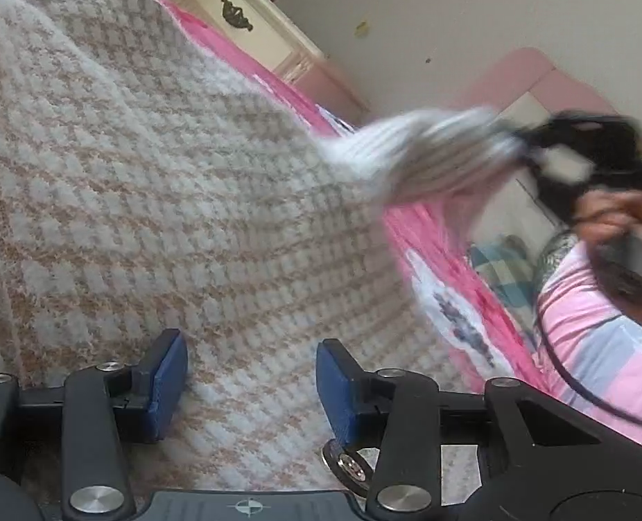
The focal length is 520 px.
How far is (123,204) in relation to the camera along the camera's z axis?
0.150 m

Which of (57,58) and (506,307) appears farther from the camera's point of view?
(506,307)

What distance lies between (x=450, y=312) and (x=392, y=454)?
51.7 cm

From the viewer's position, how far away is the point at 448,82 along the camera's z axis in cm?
139.4

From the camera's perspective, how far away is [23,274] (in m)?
0.112

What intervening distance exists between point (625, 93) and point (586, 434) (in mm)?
1431

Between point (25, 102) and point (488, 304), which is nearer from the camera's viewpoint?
point (25, 102)

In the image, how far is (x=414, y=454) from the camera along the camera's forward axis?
0.079m

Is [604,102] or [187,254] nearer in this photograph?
[187,254]

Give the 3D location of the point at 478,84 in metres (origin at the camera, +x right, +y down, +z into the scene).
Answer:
(0.441, -0.467, 1.310)

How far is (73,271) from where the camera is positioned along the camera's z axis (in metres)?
0.125

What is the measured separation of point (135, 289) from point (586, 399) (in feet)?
2.583

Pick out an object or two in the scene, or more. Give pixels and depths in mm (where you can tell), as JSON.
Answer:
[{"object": "sleeve", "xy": [430, 153]}, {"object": "metal button", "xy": [350, 465]}, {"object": "beige-and-white houndstooth sweater", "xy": [41, 153], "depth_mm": 128}, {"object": "pink bedspread", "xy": [430, 250]}, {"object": "pink headboard", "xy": [527, 77], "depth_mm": 1266}, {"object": "cream nightstand", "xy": [249, 28], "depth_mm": 1184}]

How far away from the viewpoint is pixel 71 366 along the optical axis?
4.59 inches

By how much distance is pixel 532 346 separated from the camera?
939 millimetres

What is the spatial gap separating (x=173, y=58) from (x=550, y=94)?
1.261m

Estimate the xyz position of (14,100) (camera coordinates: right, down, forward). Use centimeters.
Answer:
(-8.8, -4.6, 12.6)

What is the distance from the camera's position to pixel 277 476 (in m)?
0.142
